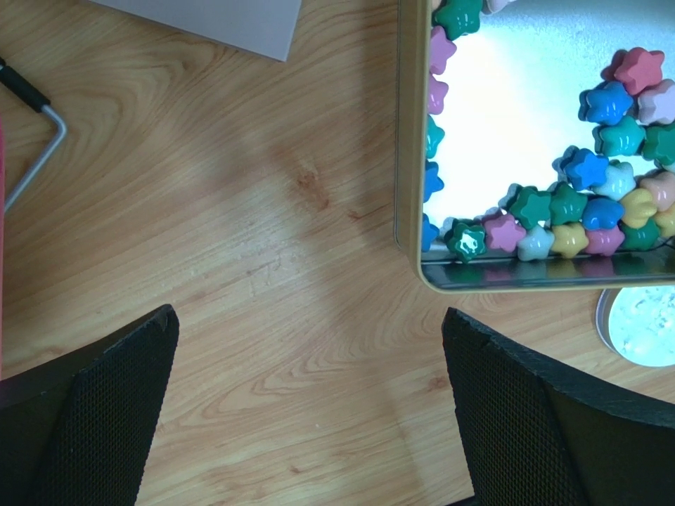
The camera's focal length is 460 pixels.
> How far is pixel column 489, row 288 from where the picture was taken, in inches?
Approximately 9.8 in.
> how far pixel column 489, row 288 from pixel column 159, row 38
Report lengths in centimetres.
I get 22.5 cm.
